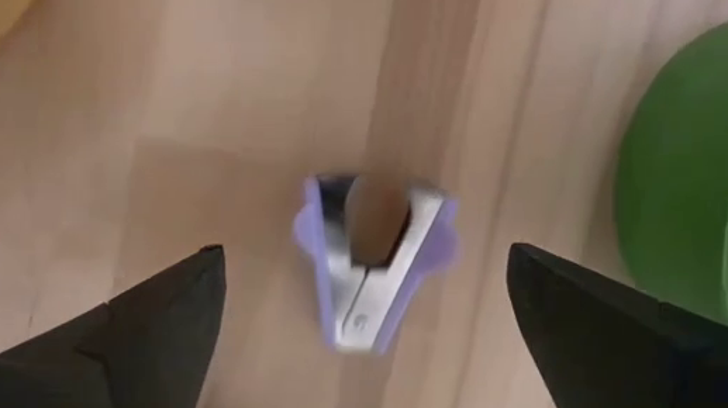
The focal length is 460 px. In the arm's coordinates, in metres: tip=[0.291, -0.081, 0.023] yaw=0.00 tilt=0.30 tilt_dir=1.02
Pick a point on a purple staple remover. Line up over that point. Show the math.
Purple staple remover: at (373, 260)
Going straight down, the gripper lands at: (348, 239)
Gap right in the image ≈ 0.010 m
Gap up in the image ≈ -0.009 m
Image right, in the arm's axes = (cos(yaw), sin(yaw)) = (cos(0.00), sin(0.00)) = (1.000, 0.000)
Image up, in the arm's axes = (-sin(yaw), cos(yaw)) = (0.000, 1.000)
Move = gap right * image right + gap up * image up = 0.010 * (1.000, 0.000) + (-0.009) * (0.000, 1.000) = (0.010, -0.009) m
Target = tip + move = (0.291, -0.081) + (0.010, -0.009) = (0.301, -0.090) m
Distance to move = sqrt(0.010^2 + (-0.009)^2) = 0.013 m
Lined up already (within 0.02 m)? 0.013 < 0.02, so yes
